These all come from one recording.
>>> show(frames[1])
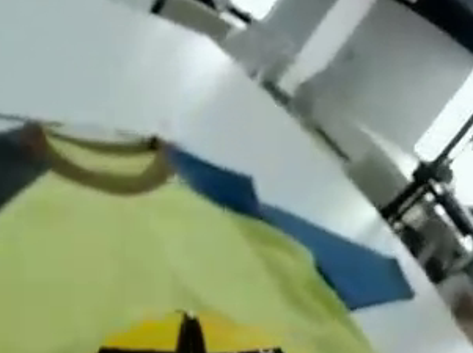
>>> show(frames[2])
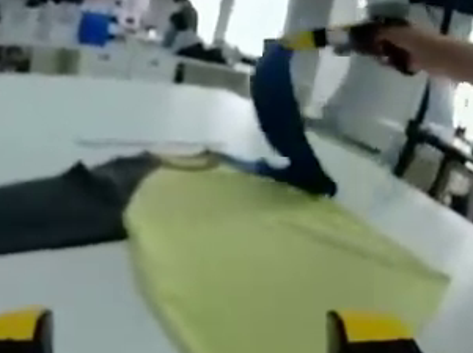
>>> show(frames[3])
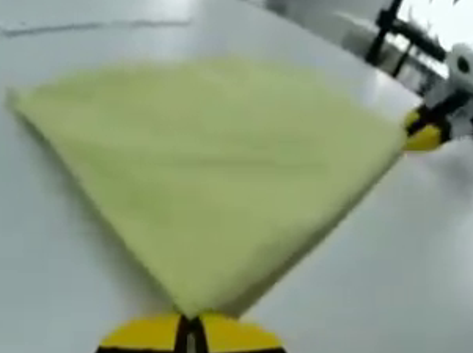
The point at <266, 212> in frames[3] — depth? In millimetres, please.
196 mm
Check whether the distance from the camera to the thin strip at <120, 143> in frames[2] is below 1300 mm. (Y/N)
Y
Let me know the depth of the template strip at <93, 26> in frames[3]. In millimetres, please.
381 mm
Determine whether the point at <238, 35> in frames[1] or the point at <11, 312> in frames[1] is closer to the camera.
The point at <11, 312> in frames[1]
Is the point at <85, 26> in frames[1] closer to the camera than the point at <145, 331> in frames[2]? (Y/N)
N
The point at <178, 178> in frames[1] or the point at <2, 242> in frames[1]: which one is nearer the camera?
The point at <2, 242> in frames[1]
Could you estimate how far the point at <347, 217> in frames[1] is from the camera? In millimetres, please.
525 mm
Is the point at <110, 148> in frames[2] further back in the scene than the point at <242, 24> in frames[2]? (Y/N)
N
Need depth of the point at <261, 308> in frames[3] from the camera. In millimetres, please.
152 mm
